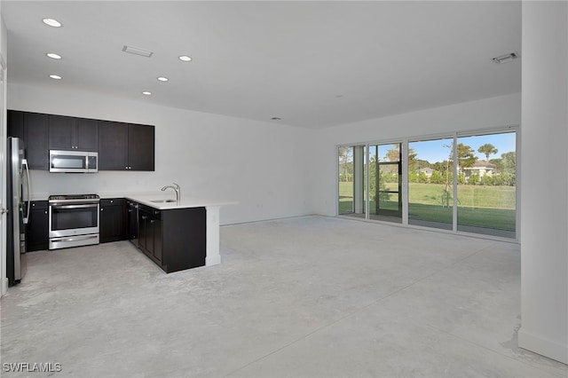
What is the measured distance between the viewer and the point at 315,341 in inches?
86.1

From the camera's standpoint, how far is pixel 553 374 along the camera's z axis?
1.82 m

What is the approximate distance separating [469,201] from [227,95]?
545 centimetres

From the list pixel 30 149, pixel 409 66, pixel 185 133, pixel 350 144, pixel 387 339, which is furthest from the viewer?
pixel 350 144

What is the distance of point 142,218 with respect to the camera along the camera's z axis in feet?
15.1

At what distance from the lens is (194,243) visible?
12.8ft

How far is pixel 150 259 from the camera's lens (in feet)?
14.1

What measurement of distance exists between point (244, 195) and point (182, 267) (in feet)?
13.3

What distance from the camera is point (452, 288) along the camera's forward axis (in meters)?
3.22

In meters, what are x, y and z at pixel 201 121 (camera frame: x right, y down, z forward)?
(-1.98, -1.62, 6.95)

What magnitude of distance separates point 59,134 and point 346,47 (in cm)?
492

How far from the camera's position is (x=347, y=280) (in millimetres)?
3459

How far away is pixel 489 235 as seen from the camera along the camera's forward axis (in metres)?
5.89

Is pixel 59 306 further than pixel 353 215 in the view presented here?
No

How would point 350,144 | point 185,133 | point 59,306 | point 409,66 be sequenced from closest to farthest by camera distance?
1. point 59,306
2. point 409,66
3. point 185,133
4. point 350,144

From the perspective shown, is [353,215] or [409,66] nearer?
[409,66]

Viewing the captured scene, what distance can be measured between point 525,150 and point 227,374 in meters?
2.54

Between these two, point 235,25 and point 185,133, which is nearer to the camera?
point 235,25

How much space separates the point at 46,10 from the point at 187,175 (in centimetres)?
423

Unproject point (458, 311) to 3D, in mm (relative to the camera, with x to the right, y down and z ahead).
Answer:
(1609, 1126, 2686)

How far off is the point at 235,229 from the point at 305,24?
4893 mm

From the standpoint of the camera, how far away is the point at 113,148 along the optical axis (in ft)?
18.2

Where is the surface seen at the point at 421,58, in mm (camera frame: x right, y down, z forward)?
(1771, -1691, 3760)
